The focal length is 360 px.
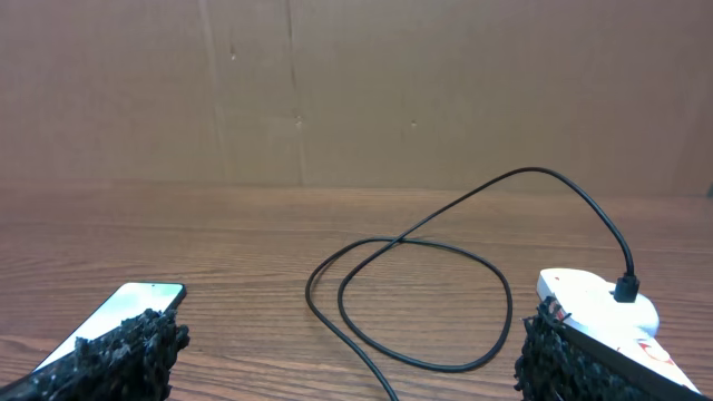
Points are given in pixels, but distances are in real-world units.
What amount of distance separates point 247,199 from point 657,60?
64.7 cm

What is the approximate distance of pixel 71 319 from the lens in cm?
36.4

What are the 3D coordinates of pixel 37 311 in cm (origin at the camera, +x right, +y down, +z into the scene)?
(-33.3, 11.9, 37.7)

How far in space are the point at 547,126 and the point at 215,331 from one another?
542mm

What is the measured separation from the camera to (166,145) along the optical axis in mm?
663

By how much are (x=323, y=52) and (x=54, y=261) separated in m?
0.47

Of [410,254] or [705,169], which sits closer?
[410,254]

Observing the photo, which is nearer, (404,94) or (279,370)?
(279,370)

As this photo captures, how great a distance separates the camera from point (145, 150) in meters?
0.67

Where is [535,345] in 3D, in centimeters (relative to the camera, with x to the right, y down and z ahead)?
(4.6, 3.7, 9.1)

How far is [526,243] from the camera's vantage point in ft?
1.53

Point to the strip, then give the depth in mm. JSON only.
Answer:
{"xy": [603, 312], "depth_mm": 276}

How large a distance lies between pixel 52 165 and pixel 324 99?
57.4 centimetres

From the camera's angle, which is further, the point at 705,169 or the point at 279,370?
the point at 705,169

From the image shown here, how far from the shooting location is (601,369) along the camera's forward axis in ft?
0.22

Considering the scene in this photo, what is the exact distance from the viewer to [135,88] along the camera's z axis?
0.62 metres

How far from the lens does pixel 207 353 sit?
1.054 feet

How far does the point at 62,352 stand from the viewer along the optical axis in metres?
0.32
